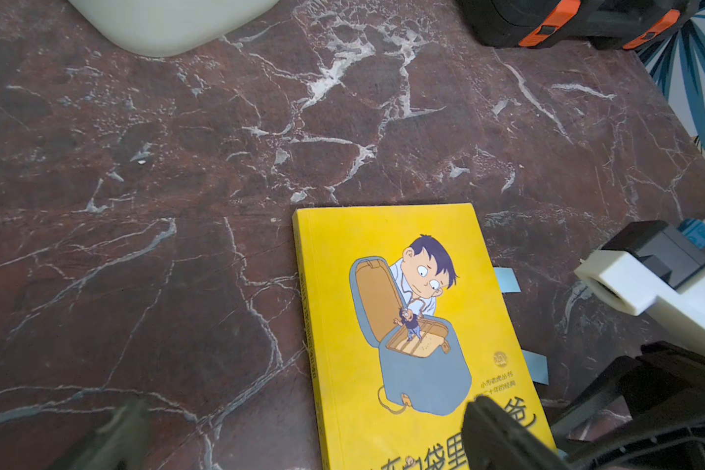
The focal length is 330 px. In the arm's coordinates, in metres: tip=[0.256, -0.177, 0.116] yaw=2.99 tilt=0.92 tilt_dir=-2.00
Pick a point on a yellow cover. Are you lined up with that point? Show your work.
Yellow cover: pixel (399, 373)
Where the gripper would land, going straight down: (239, 392)
Offset right in the image ≈ 0.094 m
Offset up in the image ≈ 0.009 m
Image right, in the arm's axes = (cos(yaw), sin(yaw)) = (cos(2.99), sin(2.99)) = (-0.989, 0.151)
Image up, in the arm's axes = (-sin(yaw), cos(yaw)) = (-0.151, -0.989)
Move = offset right * image right + offset up * image up = 0.094 * (-0.989, 0.151) + 0.009 * (-0.151, -0.989) = (-0.094, 0.005) m
Goal = tip + move = (0.256, -0.177) + (-0.094, 0.005) = (0.162, -0.172) m
Distance to move = sqrt((-0.094)^2 + 0.005^2) = 0.094 m
Lined up (within 0.02 m)? 0.094 >= 0.02, so no
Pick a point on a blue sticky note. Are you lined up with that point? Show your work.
Blue sticky note: pixel (508, 276)
Where the gripper would land, going straight down: (239, 392)
Offset right in the image ≈ 0.218 m
Offset up in the image ≈ 0.080 m
Image right, in the arm's axes = (cos(yaw), sin(yaw)) = (cos(2.99), sin(2.99)) = (-0.989, 0.151)
Image up, in the arm's axes = (-sin(yaw), cos(yaw)) = (-0.151, -0.989)
Move = offset right * image right + offset up * image up = 0.218 * (-0.989, 0.151) + 0.080 * (-0.151, -0.989) = (-0.228, -0.046) m
Goal = tip + move = (0.256, -0.177) + (-0.228, -0.046) = (0.028, -0.223) m
Distance to move = sqrt((-0.228)^2 + (-0.046)^2) = 0.233 m
Lined up (within 0.02 m)? 0.233 >= 0.02, so no
